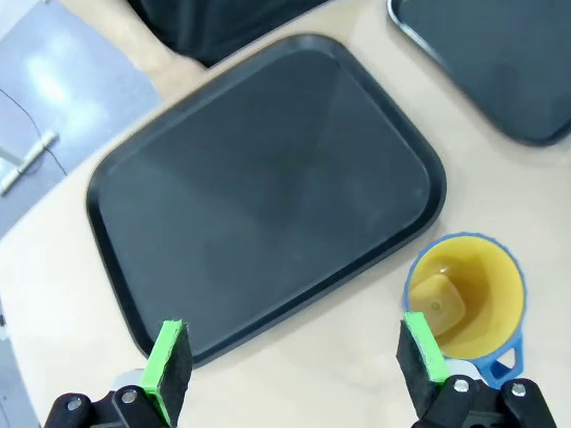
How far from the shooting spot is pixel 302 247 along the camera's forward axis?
347 mm

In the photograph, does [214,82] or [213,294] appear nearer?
[213,294]

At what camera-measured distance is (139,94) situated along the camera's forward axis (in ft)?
5.20

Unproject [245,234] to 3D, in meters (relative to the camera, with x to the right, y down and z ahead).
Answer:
(-0.038, 0.019, 0.362)

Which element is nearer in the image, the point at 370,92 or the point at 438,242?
the point at 438,242

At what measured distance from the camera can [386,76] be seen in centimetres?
38.0

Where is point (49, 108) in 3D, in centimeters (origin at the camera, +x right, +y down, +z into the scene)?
(-129.3, -58.5, 173.7)

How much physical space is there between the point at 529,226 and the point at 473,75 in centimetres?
17.1

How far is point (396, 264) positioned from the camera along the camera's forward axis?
0.33 metres

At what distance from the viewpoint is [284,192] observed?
1.197 feet

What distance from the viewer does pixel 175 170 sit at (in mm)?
398

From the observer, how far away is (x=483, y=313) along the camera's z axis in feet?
0.83

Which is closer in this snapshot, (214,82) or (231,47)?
(214,82)

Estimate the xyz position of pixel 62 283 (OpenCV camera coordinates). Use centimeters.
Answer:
(-27.2, 8.3, 39.9)

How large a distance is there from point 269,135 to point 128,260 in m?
0.20

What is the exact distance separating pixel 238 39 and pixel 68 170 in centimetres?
147.9

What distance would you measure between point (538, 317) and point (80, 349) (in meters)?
0.48

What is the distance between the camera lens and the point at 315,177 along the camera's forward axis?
0.36 m

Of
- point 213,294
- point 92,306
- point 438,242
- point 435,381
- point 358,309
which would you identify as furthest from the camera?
point 92,306

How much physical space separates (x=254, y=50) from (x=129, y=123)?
1320 mm

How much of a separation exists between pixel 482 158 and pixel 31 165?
6.655ft

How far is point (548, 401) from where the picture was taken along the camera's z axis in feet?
0.85

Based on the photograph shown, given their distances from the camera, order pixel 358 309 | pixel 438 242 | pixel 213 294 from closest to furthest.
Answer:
pixel 438 242 → pixel 358 309 → pixel 213 294
